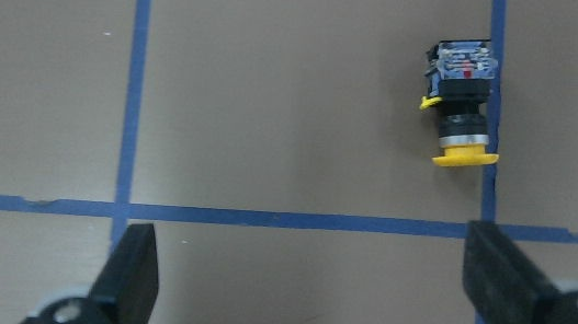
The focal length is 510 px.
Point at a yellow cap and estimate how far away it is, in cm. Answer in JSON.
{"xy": [456, 154], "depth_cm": 31.4}
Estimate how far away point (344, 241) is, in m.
0.337
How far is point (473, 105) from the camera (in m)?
0.319
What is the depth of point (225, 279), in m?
0.333
